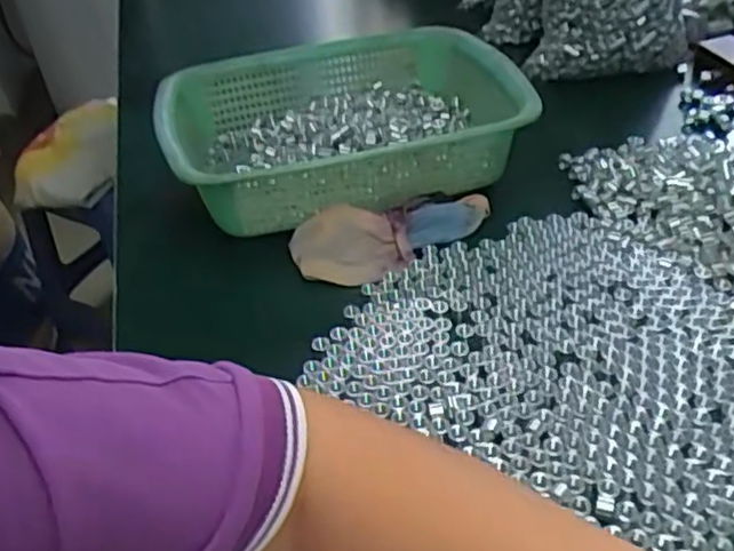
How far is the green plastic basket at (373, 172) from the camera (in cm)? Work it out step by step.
Opposite edges: (167, 163), (536, 90)
Real span ≈ 32.7 cm
Span in the image = √((536 − 167)² + (163 − 90)²) = 376 px
Focal length ≈ 740 px
Distance = focal length × real span ÷ span in the image = 740 × 32.7 ÷ 376 = 64.4 cm
